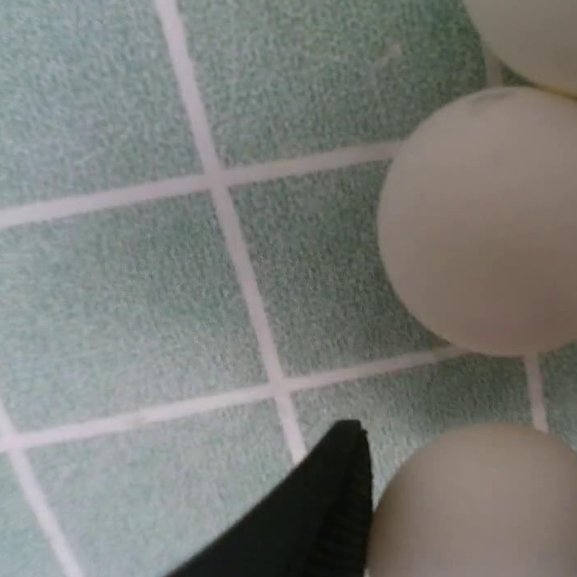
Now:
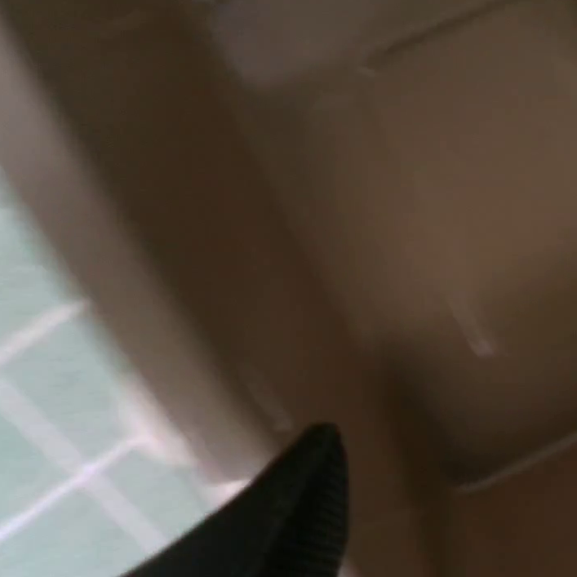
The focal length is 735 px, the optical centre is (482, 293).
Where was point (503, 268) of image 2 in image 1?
out of view
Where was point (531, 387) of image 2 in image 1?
out of view
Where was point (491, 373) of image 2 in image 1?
out of view
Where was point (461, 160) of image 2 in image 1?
out of view
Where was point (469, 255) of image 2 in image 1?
out of view
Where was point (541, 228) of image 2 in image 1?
out of view
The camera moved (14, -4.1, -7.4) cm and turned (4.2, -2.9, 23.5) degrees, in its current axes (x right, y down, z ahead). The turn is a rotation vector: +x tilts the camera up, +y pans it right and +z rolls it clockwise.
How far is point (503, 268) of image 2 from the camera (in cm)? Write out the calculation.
Same point in image 1: out of view, so can't triangulate
Estimated depth ≈ 22.9 cm
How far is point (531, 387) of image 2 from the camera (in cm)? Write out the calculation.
Same point in image 1: out of view, so can't triangulate
Estimated depth ≈ 23.7 cm
